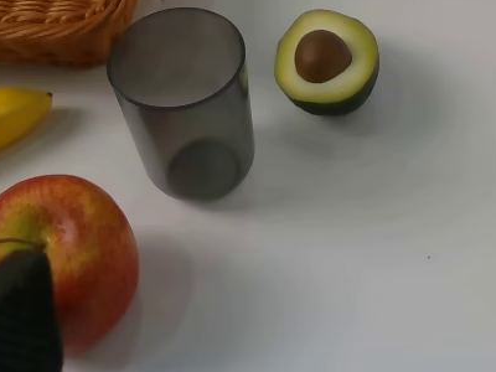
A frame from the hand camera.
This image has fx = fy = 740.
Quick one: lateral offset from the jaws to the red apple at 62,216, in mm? 104 mm left
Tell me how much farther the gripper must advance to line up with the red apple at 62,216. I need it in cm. 19.5 cm
